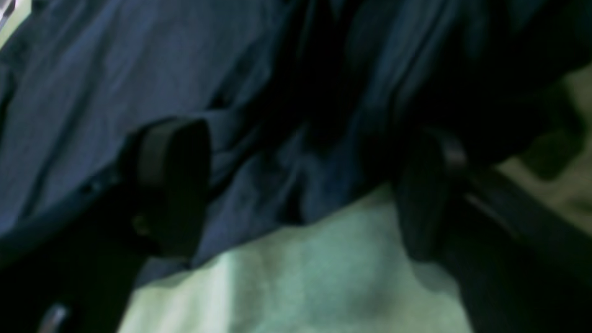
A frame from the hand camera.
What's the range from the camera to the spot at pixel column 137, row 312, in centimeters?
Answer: 19.1 centimeters
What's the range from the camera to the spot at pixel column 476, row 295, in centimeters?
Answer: 7.4 centimeters
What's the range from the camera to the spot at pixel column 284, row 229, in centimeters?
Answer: 14.2 centimeters
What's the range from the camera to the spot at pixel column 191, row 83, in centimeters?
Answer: 19.5 centimeters
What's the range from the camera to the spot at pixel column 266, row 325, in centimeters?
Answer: 14.0 centimeters
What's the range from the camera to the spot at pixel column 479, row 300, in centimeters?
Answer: 7.3 centimeters
